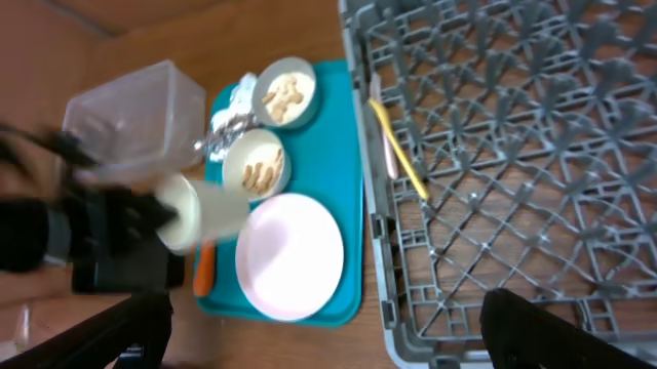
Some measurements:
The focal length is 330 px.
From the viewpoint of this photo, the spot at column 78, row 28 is 88.9 cm away.
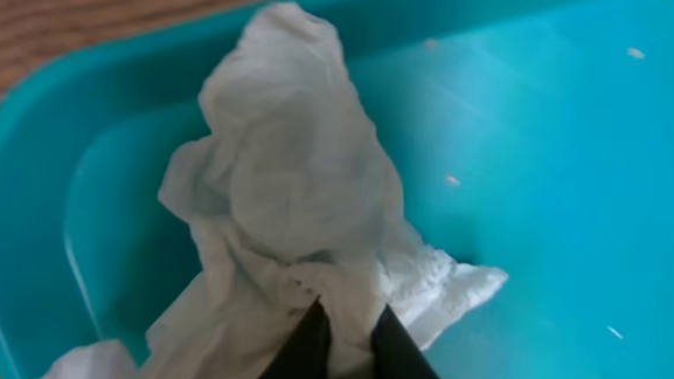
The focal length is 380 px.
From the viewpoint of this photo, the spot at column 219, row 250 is 9.2 cm away.
